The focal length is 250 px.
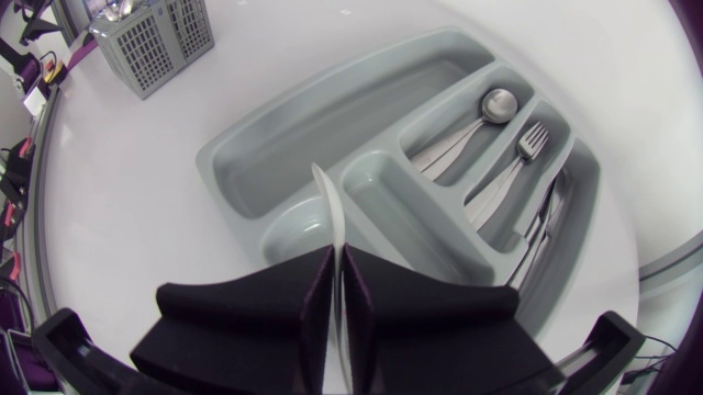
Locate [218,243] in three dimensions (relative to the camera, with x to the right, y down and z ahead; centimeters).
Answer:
(-9.8, 4.6, 17.8)

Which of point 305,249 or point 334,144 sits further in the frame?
point 334,144

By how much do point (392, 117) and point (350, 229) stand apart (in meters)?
0.142

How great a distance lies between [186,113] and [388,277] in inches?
11.09

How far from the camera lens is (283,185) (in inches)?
8.01

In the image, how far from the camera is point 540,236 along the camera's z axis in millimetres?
184

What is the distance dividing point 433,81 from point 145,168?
353mm

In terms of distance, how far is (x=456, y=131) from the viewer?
0.240 meters

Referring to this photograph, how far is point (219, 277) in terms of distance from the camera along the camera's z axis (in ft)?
0.545

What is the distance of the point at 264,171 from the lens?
0.209 meters

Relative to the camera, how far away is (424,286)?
0.051m

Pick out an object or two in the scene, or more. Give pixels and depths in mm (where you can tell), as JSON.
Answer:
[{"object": "thin white utensil", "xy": [334, 211]}, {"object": "fork", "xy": [529, 144], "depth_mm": 236}, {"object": "metal spoon", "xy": [487, 115], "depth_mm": 249}]

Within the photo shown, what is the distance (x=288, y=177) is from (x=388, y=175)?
84mm

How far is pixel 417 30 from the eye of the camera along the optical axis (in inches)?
14.22

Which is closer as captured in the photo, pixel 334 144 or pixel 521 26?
pixel 334 144

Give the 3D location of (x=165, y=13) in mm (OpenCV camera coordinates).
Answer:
(-213, -208, 190)

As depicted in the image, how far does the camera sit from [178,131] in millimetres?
227

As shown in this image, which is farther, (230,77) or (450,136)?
(230,77)
